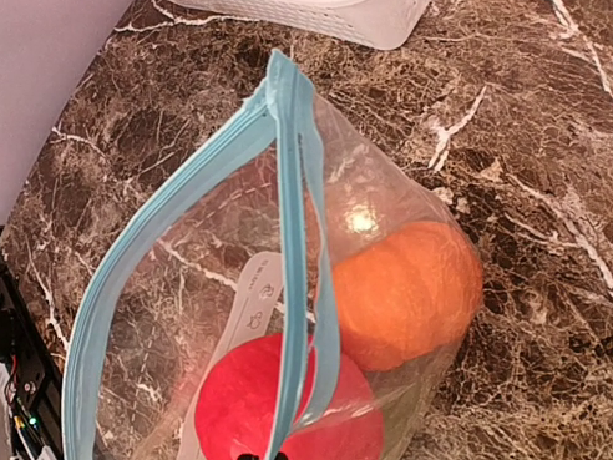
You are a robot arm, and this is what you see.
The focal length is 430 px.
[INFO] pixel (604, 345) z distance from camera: 19 centimetres
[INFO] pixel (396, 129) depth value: 28 centimetres
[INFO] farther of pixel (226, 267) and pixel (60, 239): Pixel (60, 239)
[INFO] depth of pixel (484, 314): 23 centimetres
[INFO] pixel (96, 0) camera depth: 48 centimetres
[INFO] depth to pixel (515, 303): 22 centimetres
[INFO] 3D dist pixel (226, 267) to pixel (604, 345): 26 centimetres
